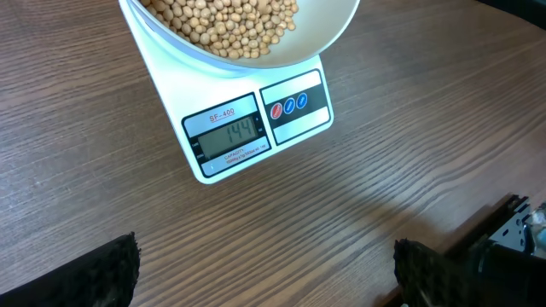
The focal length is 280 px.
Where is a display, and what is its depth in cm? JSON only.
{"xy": [226, 137], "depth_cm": 24.1}
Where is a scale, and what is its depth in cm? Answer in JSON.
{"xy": [245, 112], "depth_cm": 24.4}
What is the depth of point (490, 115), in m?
0.426
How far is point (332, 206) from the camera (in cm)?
31.4
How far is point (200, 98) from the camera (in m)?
0.224
